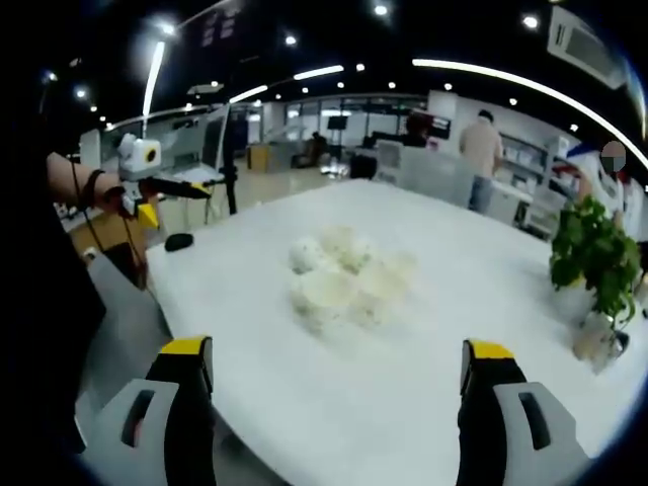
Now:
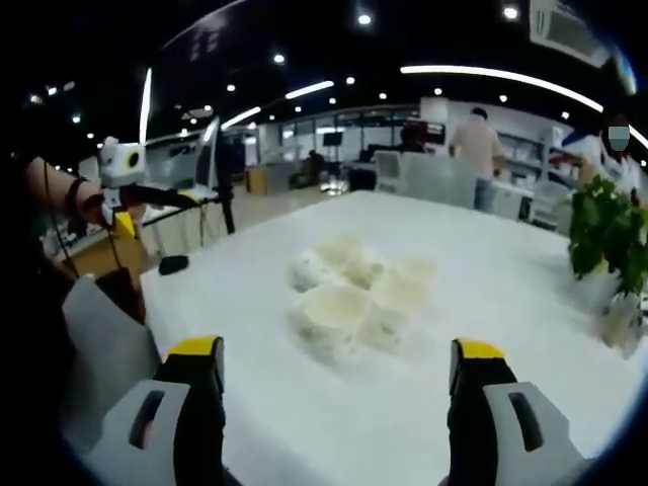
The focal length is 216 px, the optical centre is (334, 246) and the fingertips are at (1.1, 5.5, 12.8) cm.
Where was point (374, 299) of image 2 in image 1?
[361, 285]
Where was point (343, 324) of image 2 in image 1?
[333, 304]
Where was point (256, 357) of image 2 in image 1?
[254, 329]
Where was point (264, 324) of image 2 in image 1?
[263, 301]
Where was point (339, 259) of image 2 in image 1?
[335, 247]
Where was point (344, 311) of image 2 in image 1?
[335, 294]
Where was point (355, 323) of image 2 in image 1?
[343, 304]
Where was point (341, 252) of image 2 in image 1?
[337, 241]
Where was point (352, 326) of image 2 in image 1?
[341, 306]
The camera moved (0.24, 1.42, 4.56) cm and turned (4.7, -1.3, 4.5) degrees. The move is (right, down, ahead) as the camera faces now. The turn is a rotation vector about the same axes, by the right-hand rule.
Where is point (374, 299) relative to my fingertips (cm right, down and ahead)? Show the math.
Match in image 1: (361, 285)
Lens distortion: small
Corrected for the turn = (361, 285) rotated by (-4.7, 1.3, -4.5) degrees = (370, 301)
Parallax in x = 370 - 374 = -4 px, too small to triangulate
Estimated depth ≈ 24.5 cm
Right of the camera ≈ 4.7 cm
Down from the camera ≈ 6.2 cm
Offset = (right, down, depth) - fingertips = (4.7, 6.2, 24.5) - (1.1, 5.5, 12.8) = (3.6, 0.7, 11.7) cm
Between the fingers? no
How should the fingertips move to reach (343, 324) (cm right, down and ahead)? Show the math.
Match in image 1: (333, 304)
Lens distortion: small
Corrected for the turn = (333, 304) rotated by (-4.7, 1.3, -4.5) degrees = (343, 323)
Parallax in y = 323 - 324 = -1 px, too small to triangulate
Estimated depth ≈ 21.4 cm
Right of the camera ≈ 1.0 cm
Down from the camera ≈ 8.1 cm
Offset = (right, down, depth) - fingertips = (1.0, 8.1, 21.4) - (1.1, 5.5, 12.8) = (-0.1, 2.6, 8.6) cm
Between the fingers? no
